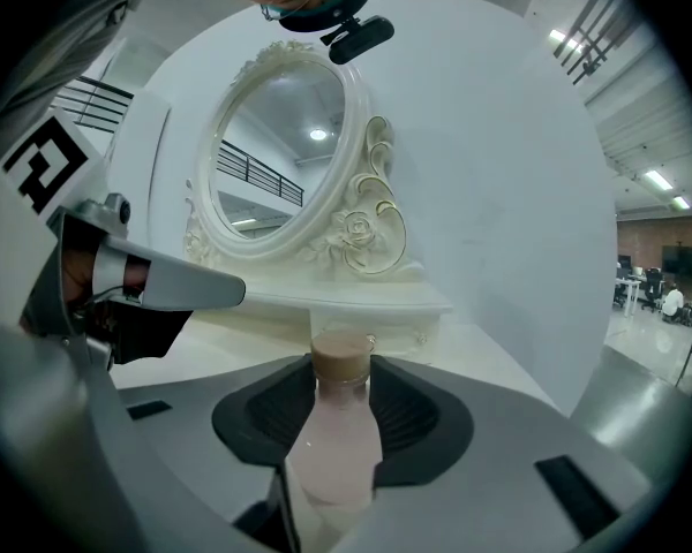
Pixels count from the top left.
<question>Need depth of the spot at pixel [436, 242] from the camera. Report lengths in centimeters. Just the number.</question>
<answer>29.9</answer>
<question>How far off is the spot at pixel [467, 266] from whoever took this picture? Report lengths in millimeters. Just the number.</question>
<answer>290</answer>
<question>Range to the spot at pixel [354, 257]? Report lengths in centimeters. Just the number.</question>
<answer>31.2</answer>
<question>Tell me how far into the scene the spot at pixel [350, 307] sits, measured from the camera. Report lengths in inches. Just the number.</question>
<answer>7.3</answer>
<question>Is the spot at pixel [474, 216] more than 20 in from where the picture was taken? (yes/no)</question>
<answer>no</answer>
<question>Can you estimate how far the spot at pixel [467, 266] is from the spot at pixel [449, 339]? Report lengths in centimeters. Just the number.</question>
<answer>13.9</answer>
